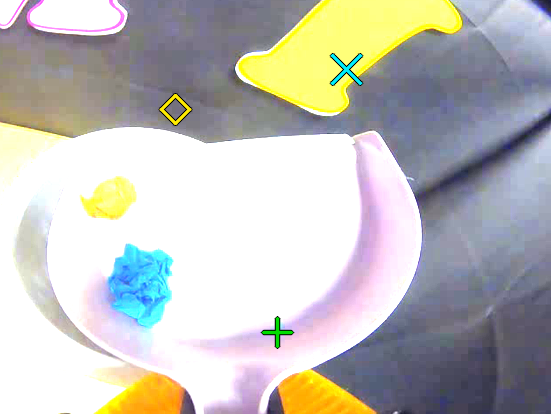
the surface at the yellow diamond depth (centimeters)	41.7
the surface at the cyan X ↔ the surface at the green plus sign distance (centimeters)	32.7
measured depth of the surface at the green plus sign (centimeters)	13.6
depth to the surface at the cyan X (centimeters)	30.4
